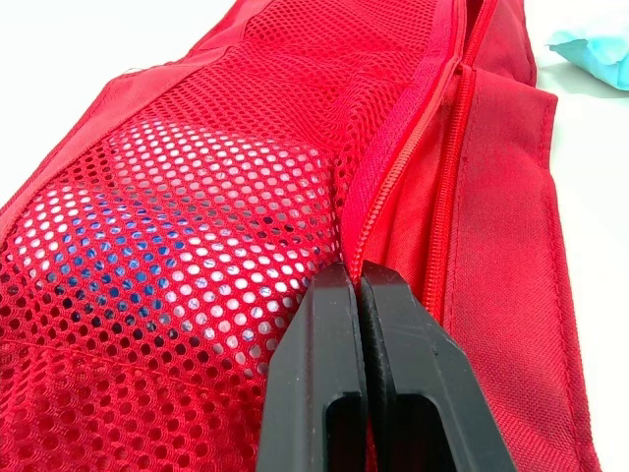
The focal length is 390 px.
At what distance from the camera does the surface at x=249, y=185 appear, in centimeters? Format: JSON
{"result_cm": 10.8}

What's the distance between the surface at x=152, y=305 and the surface at x=108, y=45, in centimeters? Format: JSON
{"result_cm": 21.6}

Is the surface at x=93, y=454 farther from the camera than the surface at x=106, y=239, or is it the other way around? Format: JSON
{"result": "surface at x=106, y=239"}

Distance from camera to the surface at x=152, y=305: does it exceed 20cm? Format: JSON
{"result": false}

need distance the surface at x=19, y=445 to the surface at x=368, y=277
I need it in centimeters. Format: JSON
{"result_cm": 7.4}

How far is the surface at x=106, y=239 from the surface at x=249, y=185, in centimeters? Format: JSON
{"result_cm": 3.9}

camera to the surface at x=108, y=45 distance pls
I need it in centimeters. Format: JSON
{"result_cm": 23.2}

